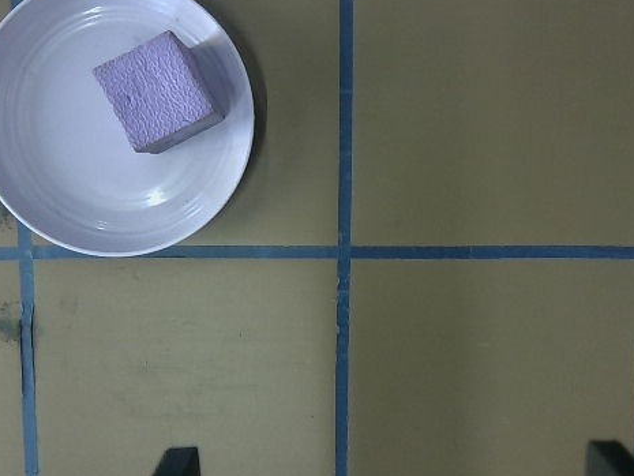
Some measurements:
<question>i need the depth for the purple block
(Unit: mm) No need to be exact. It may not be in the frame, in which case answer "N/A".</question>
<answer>409</answer>
